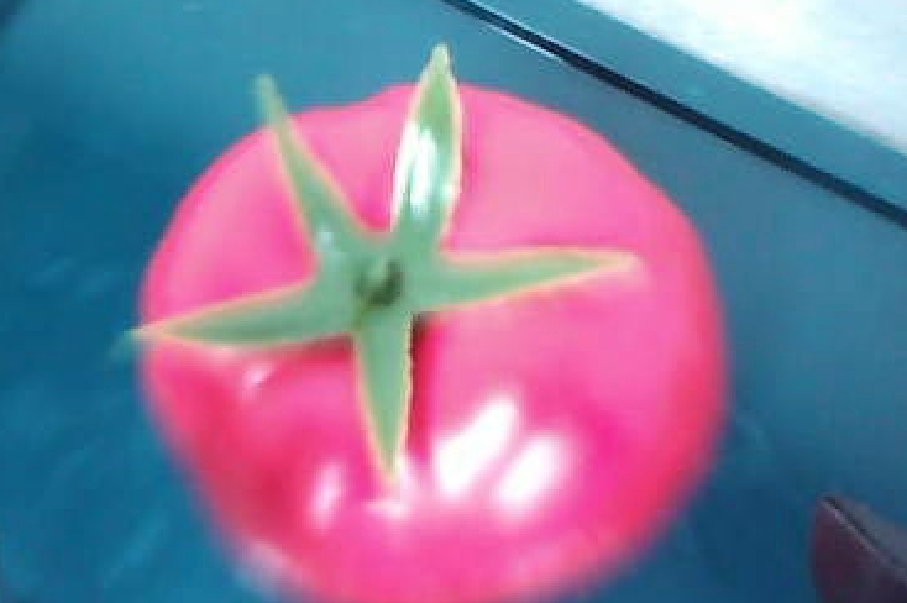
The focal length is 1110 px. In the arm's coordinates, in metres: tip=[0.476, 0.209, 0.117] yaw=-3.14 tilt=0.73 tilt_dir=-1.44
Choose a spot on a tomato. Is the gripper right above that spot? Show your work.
Tomato: at (433, 327)
Where the gripper would land: (420, 550)
Offset right in the image ≈ 0.002 m
Offset up in the image ≈ 0.026 m
Image right, in the arm's axes = (cos(yaw), sin(yaw)) = (cos(-3.14), sin(-3.14)) = (-1.000, -0.002)
Image up, in the arm's axes = (-sin(yaw), cos(yaw)) = (0.002, -1.000)
Move = offset right * image right + offset up * image up = 0.002 * (-1.000, -0.002) + 0.026 * (0.002, -1.000) = (-0.002, -0.026) m
Goal = tip + move = (0.476, 0.209) + (-0.002, -0.026) = (0.474, 0.183) m
Length of the move = sqrt((-0.002)^2 + (-0.026)^2) = 0.026 m
Lined up (within 0.02 m)? 0.026 >= 0.02, so no
